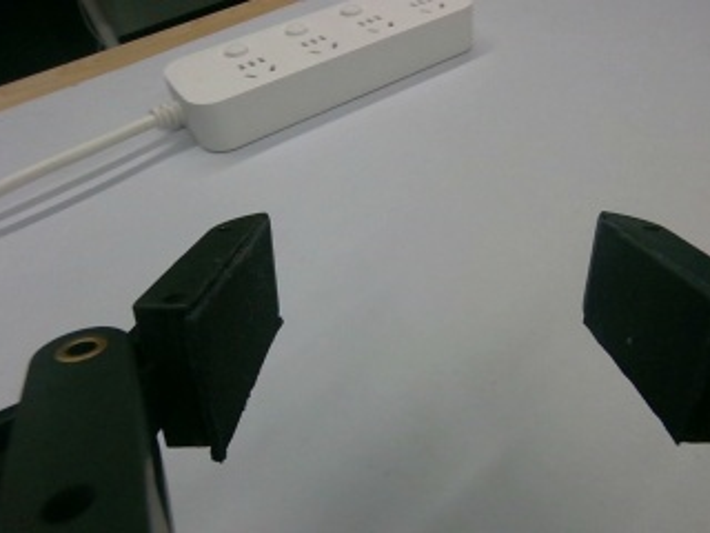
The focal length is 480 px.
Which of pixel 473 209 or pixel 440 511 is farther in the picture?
pixel 473 209

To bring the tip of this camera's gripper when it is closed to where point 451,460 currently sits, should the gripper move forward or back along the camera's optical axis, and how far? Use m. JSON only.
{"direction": "forward", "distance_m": 0.043}

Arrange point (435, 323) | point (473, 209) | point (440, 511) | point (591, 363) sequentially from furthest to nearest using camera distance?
point (473, 209) > point (435, 323) > point (591, 363) > point (440, 511)

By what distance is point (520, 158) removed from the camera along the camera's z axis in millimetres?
250

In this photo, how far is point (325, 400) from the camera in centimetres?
17.5

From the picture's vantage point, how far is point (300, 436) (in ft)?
0.549

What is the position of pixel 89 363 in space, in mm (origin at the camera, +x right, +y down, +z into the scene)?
(-37, 14, 72)

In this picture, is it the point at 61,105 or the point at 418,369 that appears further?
the point at 61,105

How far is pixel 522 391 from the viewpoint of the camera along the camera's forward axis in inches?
6.47

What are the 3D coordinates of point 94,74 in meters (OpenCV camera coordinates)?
(-0.220, -0.163, 0.429)

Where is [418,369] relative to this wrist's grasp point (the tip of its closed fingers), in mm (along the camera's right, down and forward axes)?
(3, 36, 67)

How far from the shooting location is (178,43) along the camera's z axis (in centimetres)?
45.4

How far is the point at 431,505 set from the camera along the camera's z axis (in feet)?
0.477

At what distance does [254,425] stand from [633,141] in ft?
0.770

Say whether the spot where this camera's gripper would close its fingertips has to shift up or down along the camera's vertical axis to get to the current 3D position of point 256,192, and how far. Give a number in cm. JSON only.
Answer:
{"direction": "up", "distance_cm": 4.1}

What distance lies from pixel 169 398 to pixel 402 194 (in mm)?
182

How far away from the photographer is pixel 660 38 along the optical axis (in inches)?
12.45

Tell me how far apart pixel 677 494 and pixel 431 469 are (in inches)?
2.92

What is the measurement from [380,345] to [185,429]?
11.2cm

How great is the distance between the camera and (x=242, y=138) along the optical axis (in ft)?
0.928

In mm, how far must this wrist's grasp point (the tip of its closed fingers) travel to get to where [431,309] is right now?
86

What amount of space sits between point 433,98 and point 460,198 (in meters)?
0.097

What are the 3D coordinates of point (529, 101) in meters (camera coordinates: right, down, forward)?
(0.107, -0.101, 0.286)

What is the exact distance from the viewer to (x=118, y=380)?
6.8 centimetres

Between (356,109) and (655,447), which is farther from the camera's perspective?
(356,109)

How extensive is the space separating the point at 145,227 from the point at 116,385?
0.674ft

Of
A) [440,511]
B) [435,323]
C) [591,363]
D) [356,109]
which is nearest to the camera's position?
[440,511]
